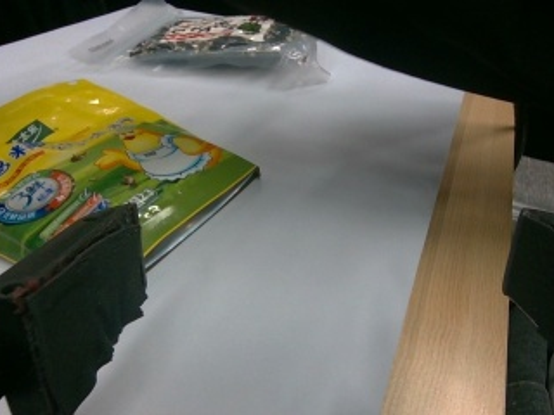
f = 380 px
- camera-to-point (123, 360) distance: 0.159m
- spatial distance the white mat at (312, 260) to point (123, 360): 0.100m
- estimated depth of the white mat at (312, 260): 0.201m
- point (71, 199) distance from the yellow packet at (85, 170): 0.025m
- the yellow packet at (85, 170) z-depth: 0.222m
